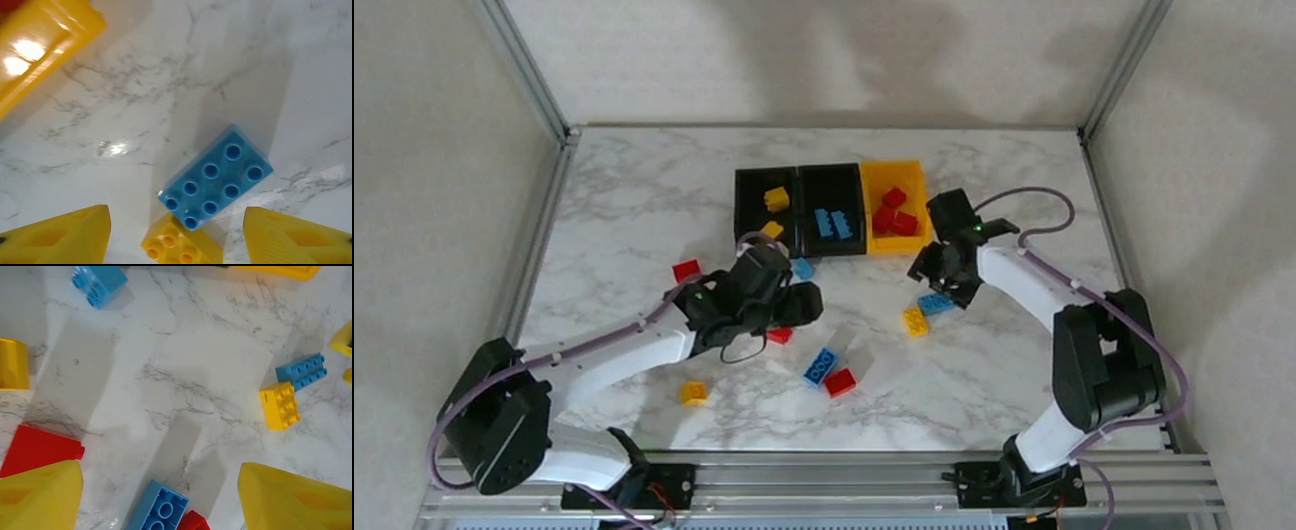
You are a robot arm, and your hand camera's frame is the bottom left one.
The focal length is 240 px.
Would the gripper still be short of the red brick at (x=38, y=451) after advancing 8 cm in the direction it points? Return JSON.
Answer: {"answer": false}
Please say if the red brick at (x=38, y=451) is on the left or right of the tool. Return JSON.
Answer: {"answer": "left"}
